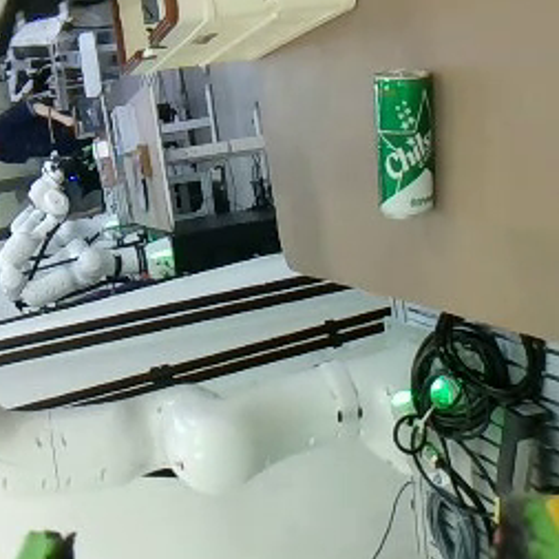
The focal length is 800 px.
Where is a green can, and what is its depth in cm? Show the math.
Location: (398, 91)
Edges: (402, 71), (406, 217)
Size in the image = √((406 − 402)² + (217 − 71)²) = 146 px
Physical size ≈ 13.6 cm
Depth = focal length × physical size ÷ size in the image = 800 × 13.6 ÷ 146 = 74.5 cm
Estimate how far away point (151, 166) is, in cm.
328.7
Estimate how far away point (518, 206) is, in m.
0.625
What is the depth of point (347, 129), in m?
0.903
